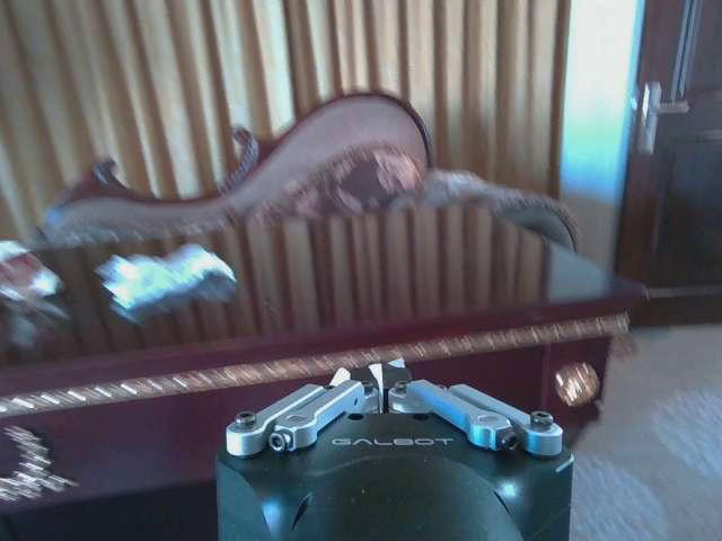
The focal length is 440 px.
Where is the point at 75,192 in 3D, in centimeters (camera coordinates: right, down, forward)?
(-116.1, -33.6, 180.8)

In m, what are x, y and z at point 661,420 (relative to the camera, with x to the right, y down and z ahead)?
(0.968, 0.469, 1.389)

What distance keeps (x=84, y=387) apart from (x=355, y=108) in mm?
1690

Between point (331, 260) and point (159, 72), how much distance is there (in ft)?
6.996

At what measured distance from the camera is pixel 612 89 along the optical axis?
1774 mm

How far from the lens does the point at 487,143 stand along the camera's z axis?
8.337 feet

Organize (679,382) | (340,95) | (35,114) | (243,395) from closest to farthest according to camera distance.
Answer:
(243,395) < (679,382) < (340,95) < (35,114)

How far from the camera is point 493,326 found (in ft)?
1.337

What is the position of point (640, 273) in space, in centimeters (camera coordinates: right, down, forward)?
(119.5, 0.0, 184.7)

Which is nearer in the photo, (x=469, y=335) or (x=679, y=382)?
(x=469, y=335)

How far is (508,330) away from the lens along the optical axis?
410mm

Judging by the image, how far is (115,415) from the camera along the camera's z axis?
1.259ft

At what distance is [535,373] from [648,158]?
5.478ft

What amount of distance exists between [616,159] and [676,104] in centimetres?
26.4

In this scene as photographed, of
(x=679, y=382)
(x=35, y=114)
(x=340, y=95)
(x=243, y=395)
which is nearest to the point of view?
(x=243, y=395)

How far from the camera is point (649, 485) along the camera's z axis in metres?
1.169

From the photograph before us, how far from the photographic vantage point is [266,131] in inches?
92.58

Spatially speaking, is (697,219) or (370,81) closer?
(697,219)

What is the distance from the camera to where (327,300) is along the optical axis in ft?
1.481

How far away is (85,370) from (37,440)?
85 mm

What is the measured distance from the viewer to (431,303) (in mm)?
426

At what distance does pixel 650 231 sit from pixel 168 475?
1981 millimetres

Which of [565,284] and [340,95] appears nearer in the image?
[565,284]
